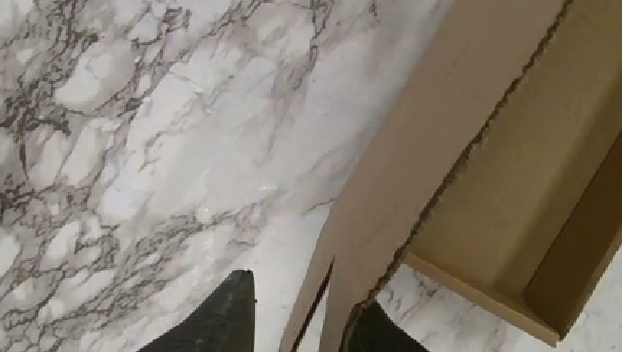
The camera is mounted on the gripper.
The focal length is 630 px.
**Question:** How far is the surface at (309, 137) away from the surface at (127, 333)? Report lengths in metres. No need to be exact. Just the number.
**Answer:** 0.12

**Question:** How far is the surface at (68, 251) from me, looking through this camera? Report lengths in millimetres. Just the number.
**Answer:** 277

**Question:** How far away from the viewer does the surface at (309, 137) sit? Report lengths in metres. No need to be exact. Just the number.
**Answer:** 0.27

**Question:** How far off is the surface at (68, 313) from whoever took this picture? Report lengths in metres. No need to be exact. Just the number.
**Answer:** 0.28

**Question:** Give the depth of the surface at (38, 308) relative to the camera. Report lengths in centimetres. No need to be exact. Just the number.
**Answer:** 28

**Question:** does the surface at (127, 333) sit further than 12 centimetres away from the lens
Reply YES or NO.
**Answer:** YES

